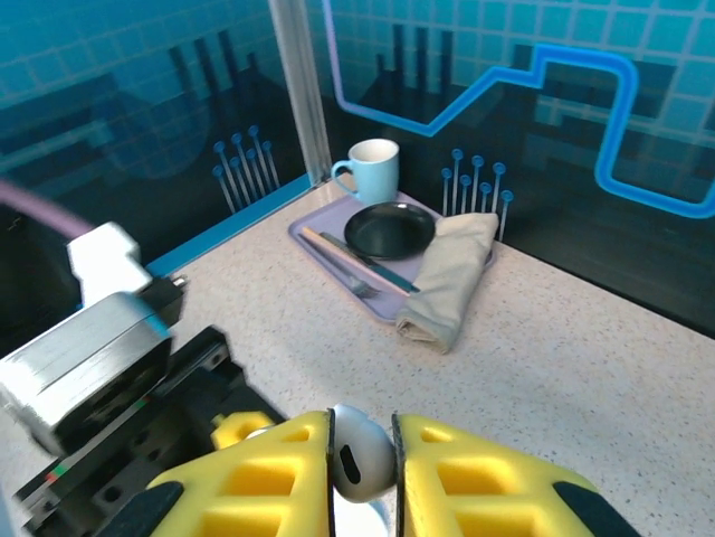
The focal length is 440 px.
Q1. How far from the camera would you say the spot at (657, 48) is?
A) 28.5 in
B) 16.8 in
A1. B

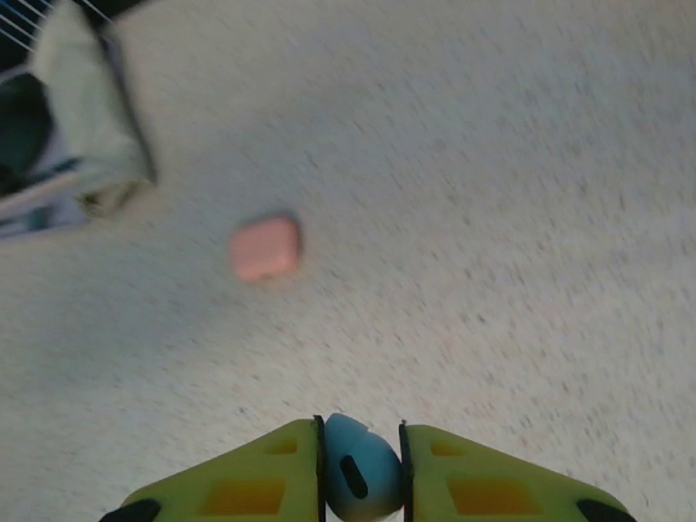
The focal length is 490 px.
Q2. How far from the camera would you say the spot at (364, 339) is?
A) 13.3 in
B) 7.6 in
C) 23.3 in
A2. A

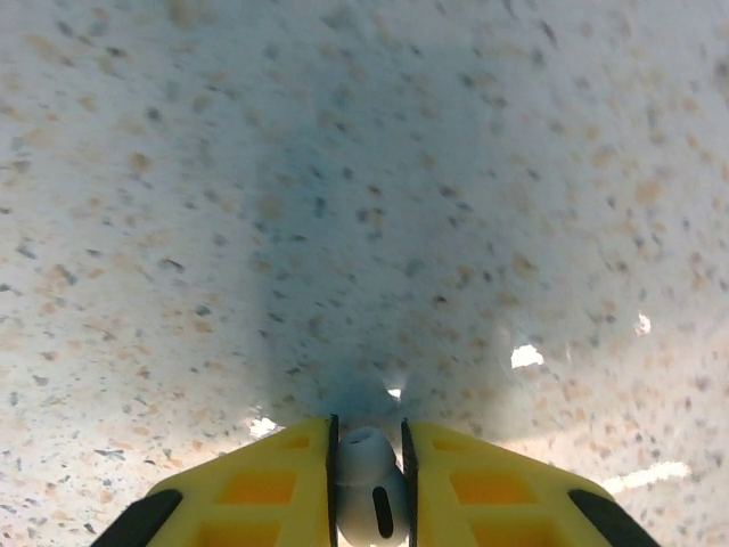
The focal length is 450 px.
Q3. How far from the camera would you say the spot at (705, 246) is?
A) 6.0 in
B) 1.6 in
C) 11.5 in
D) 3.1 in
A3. D

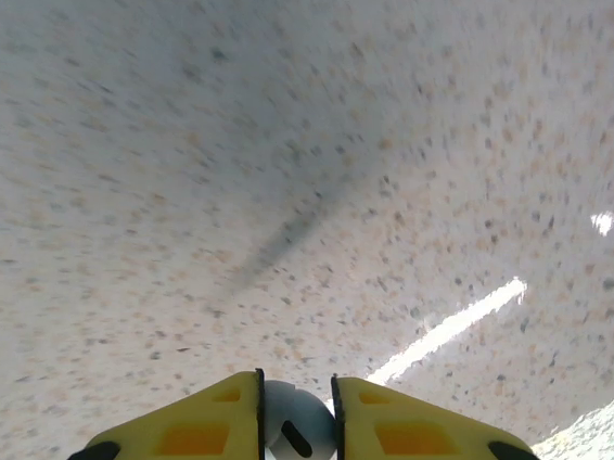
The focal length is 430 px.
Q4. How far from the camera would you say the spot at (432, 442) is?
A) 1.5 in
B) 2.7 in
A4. B

